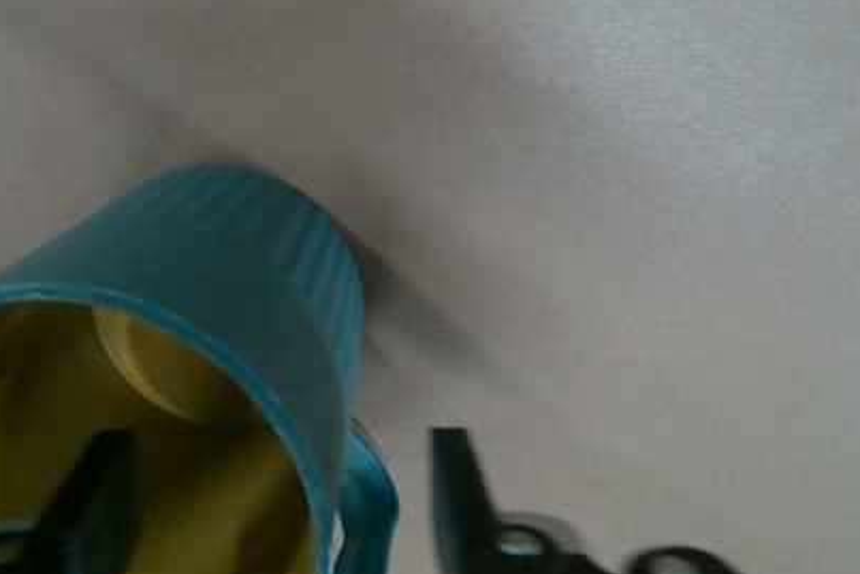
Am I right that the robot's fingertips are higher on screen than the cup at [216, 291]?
No.
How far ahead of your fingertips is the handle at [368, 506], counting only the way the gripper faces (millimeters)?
In the gripper's forward direction, the gap from the tips to the handle at [368, 506] measures 39 millimeters.
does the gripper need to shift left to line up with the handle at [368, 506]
no
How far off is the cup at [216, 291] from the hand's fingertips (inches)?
Distance from the claw tips to the cup at [216, 291] is estimated at 1.8 inches.
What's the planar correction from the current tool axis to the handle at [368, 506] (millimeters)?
The alignment correction needed for the handle at [368, 506] in gripper coordinates is 19 millimeters right and 31 millimeters down.
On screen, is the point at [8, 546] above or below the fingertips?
In the image, the point at [8, 546] is below the fingertips.
